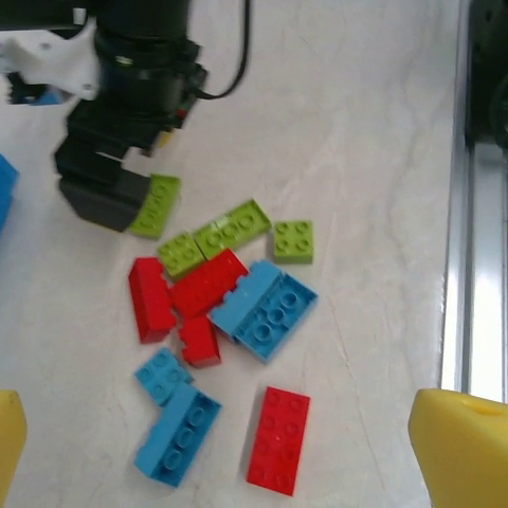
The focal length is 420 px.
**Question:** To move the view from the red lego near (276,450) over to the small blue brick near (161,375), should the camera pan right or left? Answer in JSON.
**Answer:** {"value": "left"}

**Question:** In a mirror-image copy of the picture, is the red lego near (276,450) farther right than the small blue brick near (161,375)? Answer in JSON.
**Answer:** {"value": "no"}

